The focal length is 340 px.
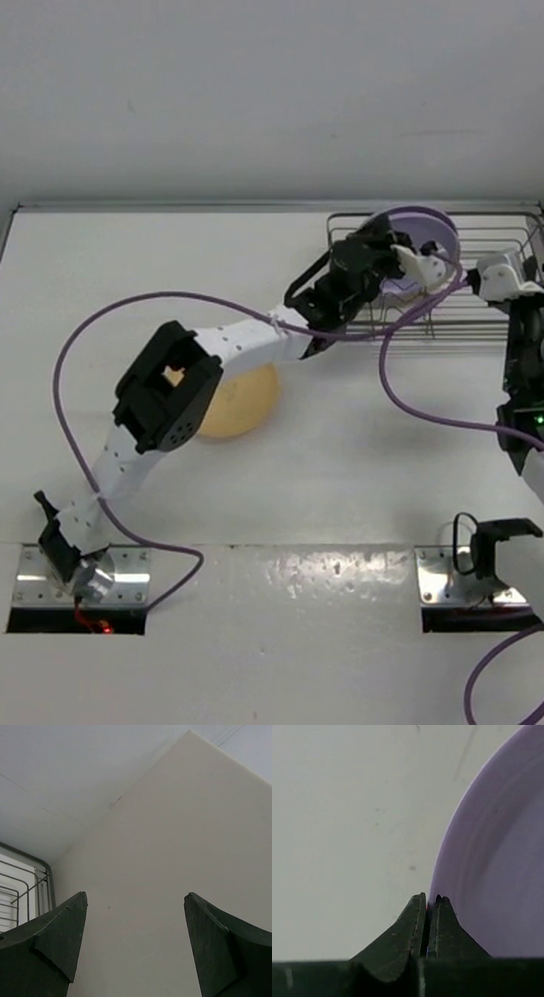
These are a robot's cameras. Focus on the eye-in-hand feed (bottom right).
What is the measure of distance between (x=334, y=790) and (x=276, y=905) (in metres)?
0.167

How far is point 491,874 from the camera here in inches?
6.34

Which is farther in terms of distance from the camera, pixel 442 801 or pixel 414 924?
pixel 442 801

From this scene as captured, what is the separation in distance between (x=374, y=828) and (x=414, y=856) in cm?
6.6

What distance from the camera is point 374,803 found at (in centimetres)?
44.0

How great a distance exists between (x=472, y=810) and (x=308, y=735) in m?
0.320

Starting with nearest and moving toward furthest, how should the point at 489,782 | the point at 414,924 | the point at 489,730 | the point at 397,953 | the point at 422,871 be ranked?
the point at 397,953 → the point at 414,924 → the point at 489,782 → the point at 489,730 → the point at 422,871

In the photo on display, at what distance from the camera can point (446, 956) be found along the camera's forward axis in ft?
0.271

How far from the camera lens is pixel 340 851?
452mm

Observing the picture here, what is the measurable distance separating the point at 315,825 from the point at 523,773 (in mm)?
335

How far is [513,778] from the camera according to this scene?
146 mm

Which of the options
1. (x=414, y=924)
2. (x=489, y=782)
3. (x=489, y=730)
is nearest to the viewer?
(x=414, y=924)

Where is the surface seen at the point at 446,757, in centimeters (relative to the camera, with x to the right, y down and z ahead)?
(5.0, -13.3, 43.6)

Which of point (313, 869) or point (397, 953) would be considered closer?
point (397, 953)

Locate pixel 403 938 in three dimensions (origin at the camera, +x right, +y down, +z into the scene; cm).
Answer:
(-0.1, 2.2, 9.8)

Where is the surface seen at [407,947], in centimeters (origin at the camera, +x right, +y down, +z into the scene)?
(0.0, 2.3, 9.1)

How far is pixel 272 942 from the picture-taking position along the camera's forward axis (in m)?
0.474

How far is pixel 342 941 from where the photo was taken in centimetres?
49.0

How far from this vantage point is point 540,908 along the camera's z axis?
16.7 centimetres

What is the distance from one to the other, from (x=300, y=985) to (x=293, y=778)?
0.417 metres

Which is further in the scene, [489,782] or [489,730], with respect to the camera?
[489,730]

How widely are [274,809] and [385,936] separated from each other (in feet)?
1.206

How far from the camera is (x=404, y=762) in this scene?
43.1cm
